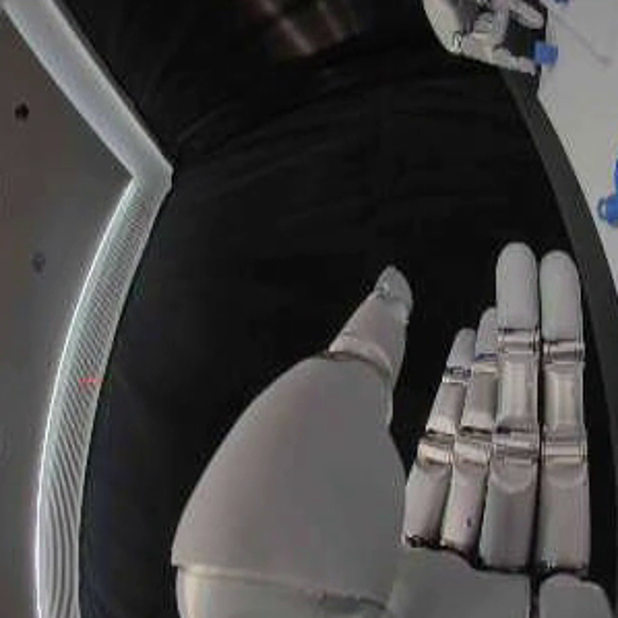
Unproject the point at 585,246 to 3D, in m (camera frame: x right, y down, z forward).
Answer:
(0.259, -0.066, 0.189)

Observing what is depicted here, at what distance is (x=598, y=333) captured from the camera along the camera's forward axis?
6.33 inches

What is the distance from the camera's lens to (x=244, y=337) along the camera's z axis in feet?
2.936

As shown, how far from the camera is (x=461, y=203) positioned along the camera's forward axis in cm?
76.3

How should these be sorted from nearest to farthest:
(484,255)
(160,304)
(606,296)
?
1. (606,296)
2. (484,255)
3. (160,304)

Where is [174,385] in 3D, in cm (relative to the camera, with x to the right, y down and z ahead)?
(-48.5, 19.3, 95.9)

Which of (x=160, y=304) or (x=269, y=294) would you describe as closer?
(x=269, y=294)

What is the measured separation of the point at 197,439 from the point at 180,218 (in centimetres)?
103.4

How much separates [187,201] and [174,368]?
0.874 metres

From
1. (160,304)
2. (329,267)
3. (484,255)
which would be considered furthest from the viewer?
(160,304)

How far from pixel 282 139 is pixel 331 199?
56.0 centimetres

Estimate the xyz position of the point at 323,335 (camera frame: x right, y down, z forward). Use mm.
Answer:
(39, 57, 765)

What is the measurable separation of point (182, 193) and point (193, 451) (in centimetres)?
127.7

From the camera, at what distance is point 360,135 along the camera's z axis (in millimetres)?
1119

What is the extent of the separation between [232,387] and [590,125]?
2.922 feet

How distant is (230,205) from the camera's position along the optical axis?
1.290m

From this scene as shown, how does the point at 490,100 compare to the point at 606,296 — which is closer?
the point at 606,296

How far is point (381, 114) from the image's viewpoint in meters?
1.141

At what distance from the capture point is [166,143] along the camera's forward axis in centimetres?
173.3

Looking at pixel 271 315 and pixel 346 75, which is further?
pixel 346 75

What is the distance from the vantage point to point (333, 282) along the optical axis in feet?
2.732

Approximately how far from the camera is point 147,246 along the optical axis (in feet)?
5.129

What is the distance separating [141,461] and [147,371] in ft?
0.954
